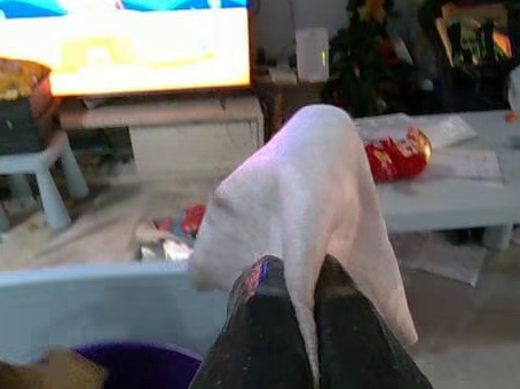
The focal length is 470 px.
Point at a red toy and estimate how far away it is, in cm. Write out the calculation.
Location: (394, 160)
Edge pixels: (394, 140), (408, 177)
Apparent size = sqrt((408 - 394)^2 + (177 - 140)^2) = 40 px
Physical size ≈ 8.1 cm
Distance = focal length * physical size / apparent size = 470 * 8.1 / 40 = 95.2 cm
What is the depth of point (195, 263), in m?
0.130
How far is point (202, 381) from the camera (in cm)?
6.1
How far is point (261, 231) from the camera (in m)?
0.106
